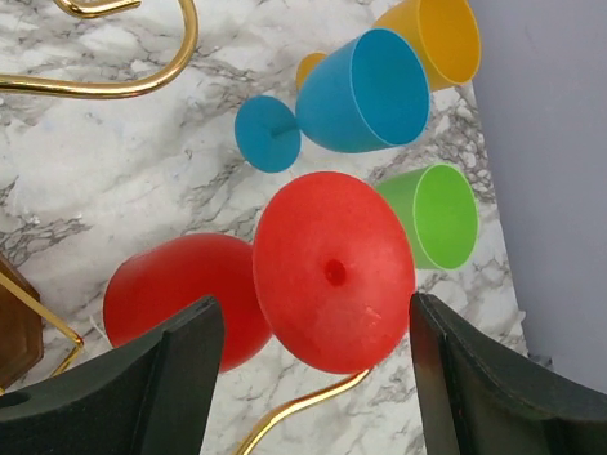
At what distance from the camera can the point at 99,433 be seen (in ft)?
0.236

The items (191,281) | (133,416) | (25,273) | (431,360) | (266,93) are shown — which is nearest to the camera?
(133,416)

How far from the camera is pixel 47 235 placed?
0.372 m

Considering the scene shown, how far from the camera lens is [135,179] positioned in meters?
0.415

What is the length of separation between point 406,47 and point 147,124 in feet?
0.706

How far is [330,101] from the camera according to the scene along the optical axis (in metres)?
0.359

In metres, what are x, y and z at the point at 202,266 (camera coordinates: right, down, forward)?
(-0.048, 0.019, 0.245)

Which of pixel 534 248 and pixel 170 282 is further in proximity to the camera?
pixel 534 248

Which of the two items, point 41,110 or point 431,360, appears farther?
point 41,110

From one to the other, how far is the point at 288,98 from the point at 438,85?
160mm

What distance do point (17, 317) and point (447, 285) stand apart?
483 mm

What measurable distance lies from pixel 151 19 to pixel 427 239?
0.296m

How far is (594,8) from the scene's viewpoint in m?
0.606

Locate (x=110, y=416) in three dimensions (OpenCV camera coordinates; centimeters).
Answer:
(-2.8, 2.8, 7.5)

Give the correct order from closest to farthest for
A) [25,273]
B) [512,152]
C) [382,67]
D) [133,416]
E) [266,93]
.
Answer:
[133,416]
[25,273]
[382,67]
[266,93]
[512,152]

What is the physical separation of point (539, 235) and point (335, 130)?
0.503 m

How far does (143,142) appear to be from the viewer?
42.1 cm

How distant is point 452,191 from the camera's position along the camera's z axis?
41.7 centimetres

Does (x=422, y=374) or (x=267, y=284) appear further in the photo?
(x=267, y=284)

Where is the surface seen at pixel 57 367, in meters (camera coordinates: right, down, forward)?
(-0.175, 0.100, 0.368)

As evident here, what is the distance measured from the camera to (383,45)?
1.234 feet

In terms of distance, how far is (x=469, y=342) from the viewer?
100 millimetres

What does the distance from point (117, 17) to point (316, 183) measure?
317mm
